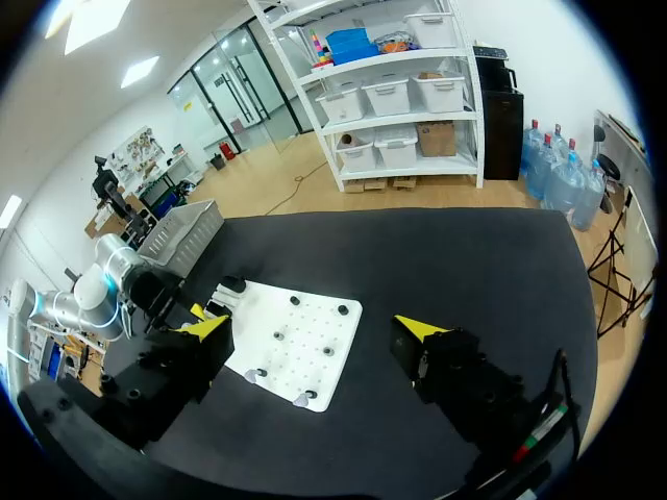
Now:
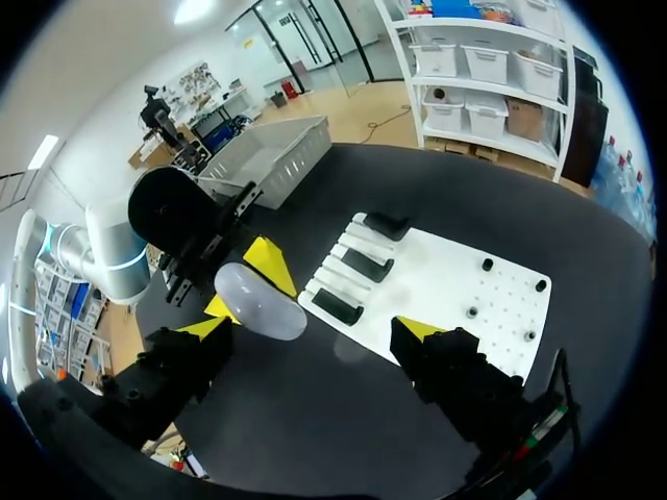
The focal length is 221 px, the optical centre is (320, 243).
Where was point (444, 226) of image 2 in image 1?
[275, 277]
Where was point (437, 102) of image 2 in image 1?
[347, 147]
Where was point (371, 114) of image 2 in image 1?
[298, 167]
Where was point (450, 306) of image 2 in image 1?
[268, 333]
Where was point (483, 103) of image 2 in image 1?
[391, 136]
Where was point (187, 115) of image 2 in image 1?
[135, 182]
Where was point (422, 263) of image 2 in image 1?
[254, 306]
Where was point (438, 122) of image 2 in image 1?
[353, 165]
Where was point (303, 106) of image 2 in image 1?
[241, 166]
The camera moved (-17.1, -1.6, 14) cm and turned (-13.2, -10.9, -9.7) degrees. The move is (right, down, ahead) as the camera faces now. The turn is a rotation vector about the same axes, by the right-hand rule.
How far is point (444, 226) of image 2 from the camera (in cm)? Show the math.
Match in image 1: (275, 277)
Lens distortion: too large to triangulate
Estimated depth: about 25.7 cm
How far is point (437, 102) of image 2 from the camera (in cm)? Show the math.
Match in image 1: (347, 147)
Lens distortion: too large to triangulate
Estimated depth: about 108.5 cm
